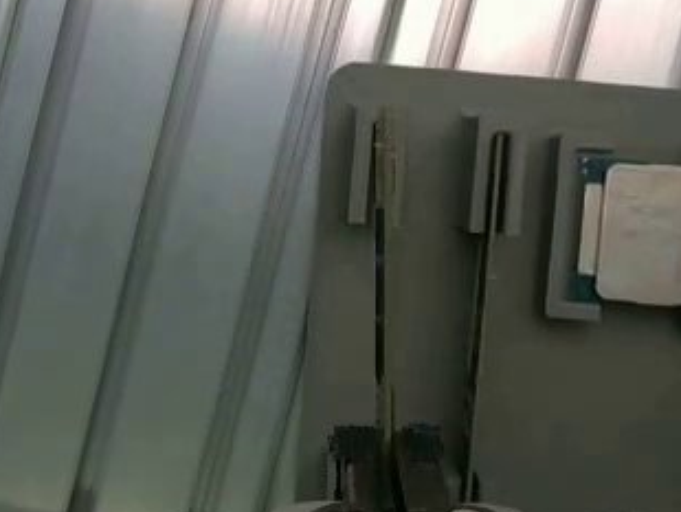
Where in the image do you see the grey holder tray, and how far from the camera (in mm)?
[517,416], 288 mm

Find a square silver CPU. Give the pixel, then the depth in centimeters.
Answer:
[660,234], 27.0 centimeters

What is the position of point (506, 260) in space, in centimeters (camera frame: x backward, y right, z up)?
(-28.2, 5.4, -0.1)

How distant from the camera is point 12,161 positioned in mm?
280

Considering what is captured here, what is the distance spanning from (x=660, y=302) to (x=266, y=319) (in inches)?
4.95

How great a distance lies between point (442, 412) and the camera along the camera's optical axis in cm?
28.7

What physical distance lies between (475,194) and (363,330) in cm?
5.8

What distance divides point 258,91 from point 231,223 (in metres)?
0.044

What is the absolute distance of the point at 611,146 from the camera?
27.4cm

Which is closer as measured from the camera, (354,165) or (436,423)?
(354,165)

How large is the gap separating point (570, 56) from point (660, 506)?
152 mm

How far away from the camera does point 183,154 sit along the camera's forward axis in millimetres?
282

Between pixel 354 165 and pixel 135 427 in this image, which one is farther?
pixel 135 427

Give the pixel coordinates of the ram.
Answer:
(385,306)

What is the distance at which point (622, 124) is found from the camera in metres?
0.279

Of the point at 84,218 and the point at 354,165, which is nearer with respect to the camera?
the point at 354,165

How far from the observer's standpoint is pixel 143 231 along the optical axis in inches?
11.18

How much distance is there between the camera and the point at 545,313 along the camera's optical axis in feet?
0.905

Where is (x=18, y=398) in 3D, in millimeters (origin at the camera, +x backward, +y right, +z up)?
(-289, -106, -47)

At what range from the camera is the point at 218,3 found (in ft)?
0.910
